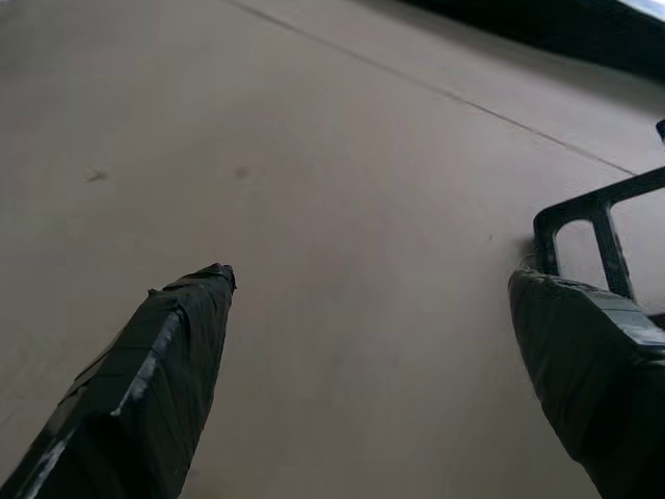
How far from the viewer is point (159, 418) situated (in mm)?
61

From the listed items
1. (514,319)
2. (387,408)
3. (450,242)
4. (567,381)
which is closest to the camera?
(567,381)

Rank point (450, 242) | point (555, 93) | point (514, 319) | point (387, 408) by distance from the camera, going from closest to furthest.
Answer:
point (514, 319)
point (387, 408)
point (450, 242)
point (555, 93)

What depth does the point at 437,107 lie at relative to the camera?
0.295 metres

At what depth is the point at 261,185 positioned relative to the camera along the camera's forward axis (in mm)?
227

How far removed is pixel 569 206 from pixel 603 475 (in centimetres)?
17.7

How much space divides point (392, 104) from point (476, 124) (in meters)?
0.061

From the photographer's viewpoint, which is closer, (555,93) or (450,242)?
(450,242)

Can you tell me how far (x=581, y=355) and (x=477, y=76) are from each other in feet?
1.020

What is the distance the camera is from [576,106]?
1.040ft

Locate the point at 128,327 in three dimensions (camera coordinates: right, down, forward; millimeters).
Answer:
(-33, 13, 68)

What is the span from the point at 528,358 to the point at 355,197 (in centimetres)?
15.3

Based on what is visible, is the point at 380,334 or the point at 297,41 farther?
the point at 297,41

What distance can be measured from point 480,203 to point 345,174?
0.266 feet

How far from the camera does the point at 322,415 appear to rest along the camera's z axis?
0.474 feet

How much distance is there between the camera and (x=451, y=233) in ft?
0.730

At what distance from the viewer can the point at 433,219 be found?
0.228m

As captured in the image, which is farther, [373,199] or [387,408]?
[373,199]

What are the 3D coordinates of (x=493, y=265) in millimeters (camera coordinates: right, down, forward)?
(86, 9, 212)

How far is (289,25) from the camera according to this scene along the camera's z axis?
1.110 feet

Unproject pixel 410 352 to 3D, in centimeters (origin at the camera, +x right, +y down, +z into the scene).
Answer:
(3.5, 4.4, 17.3)

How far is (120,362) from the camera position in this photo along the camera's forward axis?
0.061m

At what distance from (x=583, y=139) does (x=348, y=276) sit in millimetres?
218
